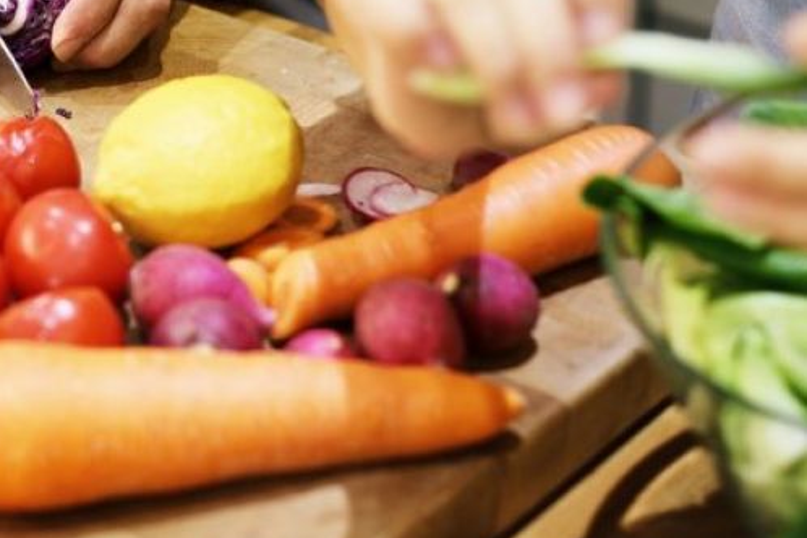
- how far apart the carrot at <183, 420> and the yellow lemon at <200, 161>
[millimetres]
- approx. 140 millimetres
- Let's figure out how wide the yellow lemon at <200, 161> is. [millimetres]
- approx. 64 millimetres
